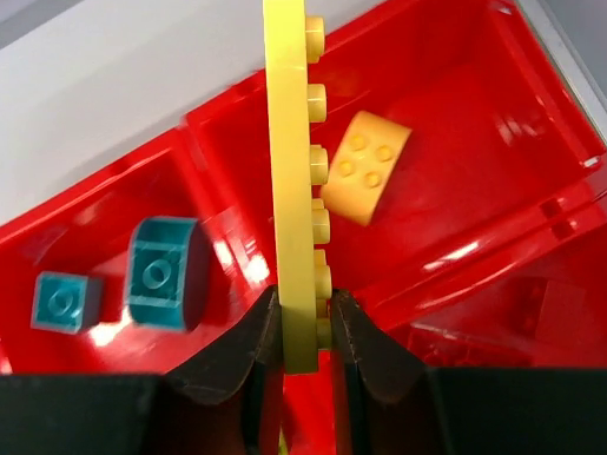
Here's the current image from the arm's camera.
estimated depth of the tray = 25.3cm
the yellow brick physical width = 3.1cm
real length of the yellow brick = 5.7cm
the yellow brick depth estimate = 24.9cm
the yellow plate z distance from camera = 11.1cm
